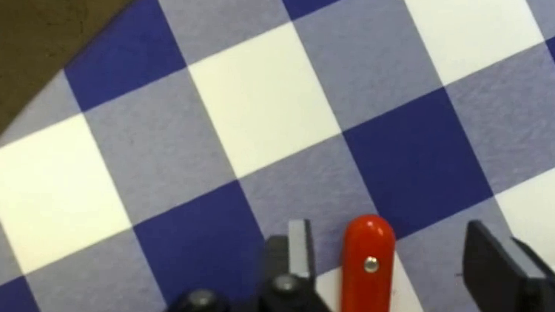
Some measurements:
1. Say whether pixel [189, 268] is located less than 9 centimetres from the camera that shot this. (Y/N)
N
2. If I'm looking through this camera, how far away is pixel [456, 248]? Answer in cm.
Estimated at 18.9 centimetres.
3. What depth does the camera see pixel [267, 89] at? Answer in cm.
Estimated at 19.5 centimetres.
